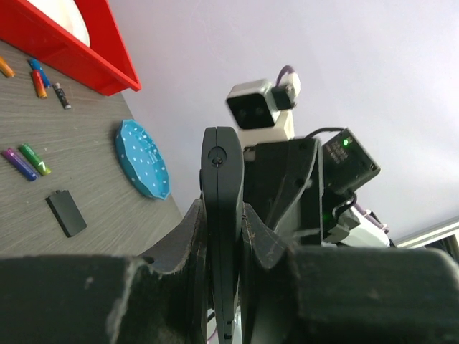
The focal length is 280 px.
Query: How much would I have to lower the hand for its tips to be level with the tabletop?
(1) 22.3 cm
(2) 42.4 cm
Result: 1
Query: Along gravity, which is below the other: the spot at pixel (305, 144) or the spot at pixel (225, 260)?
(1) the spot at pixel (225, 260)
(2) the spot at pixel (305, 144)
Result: 1
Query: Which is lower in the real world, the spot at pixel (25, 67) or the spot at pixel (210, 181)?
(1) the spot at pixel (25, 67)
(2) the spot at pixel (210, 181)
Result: 1
